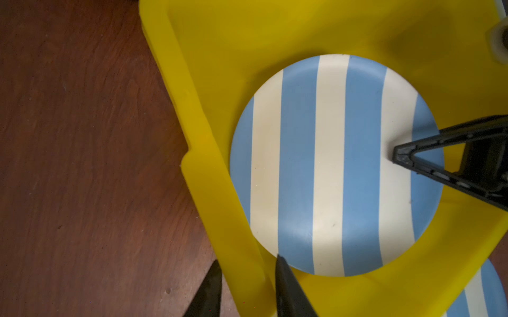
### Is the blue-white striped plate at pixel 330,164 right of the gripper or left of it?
Right, no doubt.

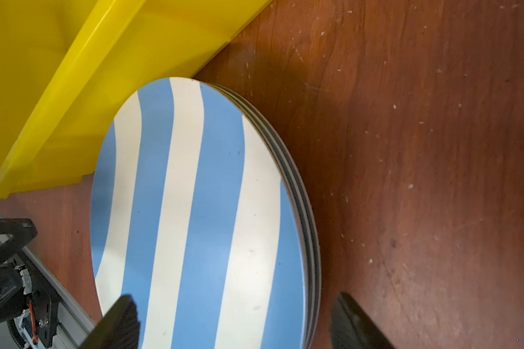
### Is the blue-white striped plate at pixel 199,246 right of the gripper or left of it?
Left, no doubt.

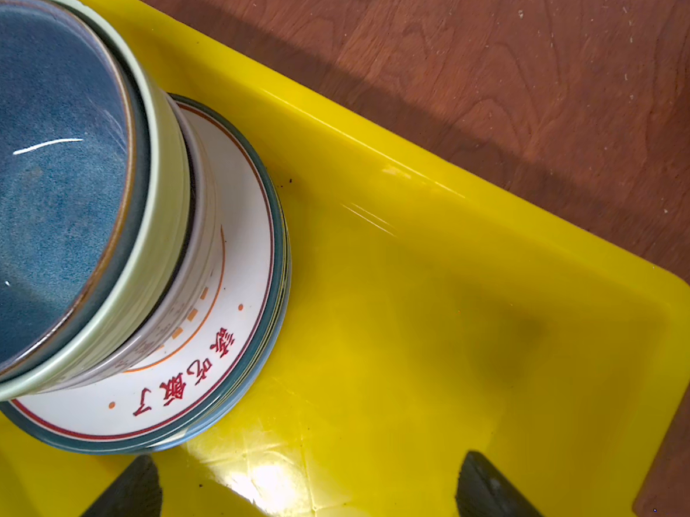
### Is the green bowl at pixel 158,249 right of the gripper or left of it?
Left, no doubt.

